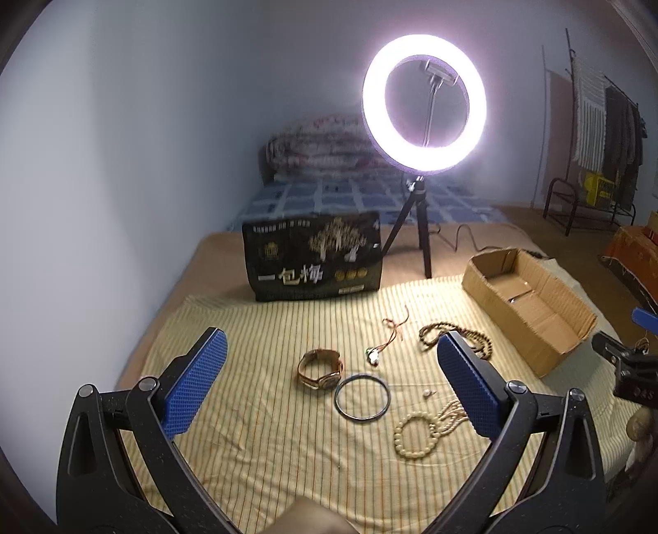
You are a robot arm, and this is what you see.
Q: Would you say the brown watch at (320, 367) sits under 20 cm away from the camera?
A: No.
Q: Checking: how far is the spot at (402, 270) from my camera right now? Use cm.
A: Looks like 52.1 cm.
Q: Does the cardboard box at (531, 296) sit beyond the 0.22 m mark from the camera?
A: Yes.
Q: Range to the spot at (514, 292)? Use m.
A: I'd estimate 0.408 m.
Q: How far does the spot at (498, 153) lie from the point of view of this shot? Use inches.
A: Roughly 60.0 in from the viewpoint.
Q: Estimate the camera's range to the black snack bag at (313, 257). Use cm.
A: The depth is 42.9 cm.
